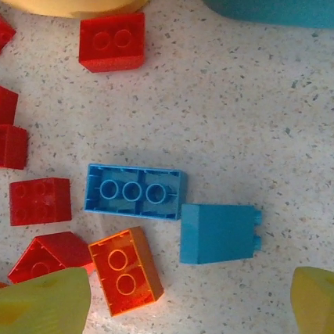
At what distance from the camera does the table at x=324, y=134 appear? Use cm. Looks like 19.7 cm.
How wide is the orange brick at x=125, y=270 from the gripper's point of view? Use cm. Roughly 3.7 cm.
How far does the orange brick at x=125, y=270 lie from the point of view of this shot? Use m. The camera is 0.197 m from the orange brick at x=125, y=270.
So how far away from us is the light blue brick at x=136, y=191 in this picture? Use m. It's roughly 0.205 m from the lens.
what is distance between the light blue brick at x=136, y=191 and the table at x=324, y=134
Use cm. It's about 12.8 cm.
